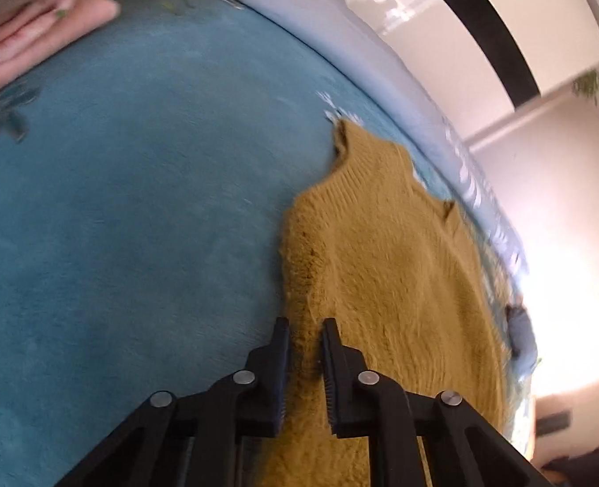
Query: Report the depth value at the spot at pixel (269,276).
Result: 137 mm
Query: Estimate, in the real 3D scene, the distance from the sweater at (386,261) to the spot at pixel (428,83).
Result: 1848 mm
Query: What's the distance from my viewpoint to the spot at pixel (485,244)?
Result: 639 mm
